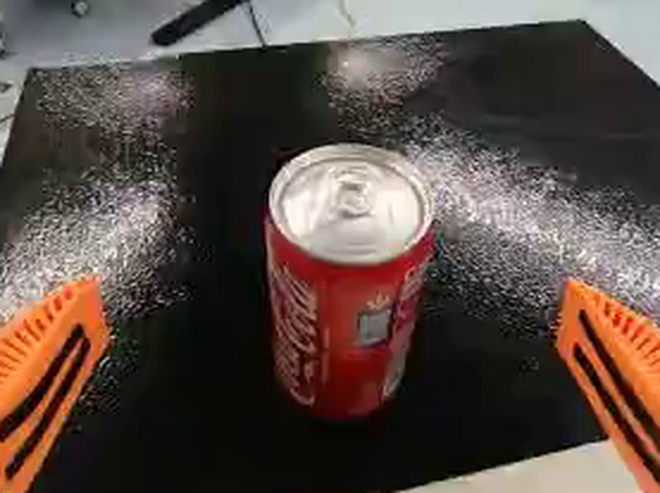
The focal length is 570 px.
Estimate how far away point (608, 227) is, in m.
0.320
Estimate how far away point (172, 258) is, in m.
0.291
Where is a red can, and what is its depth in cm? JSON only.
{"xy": [349, 206], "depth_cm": 19.9}
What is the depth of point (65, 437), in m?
0.224
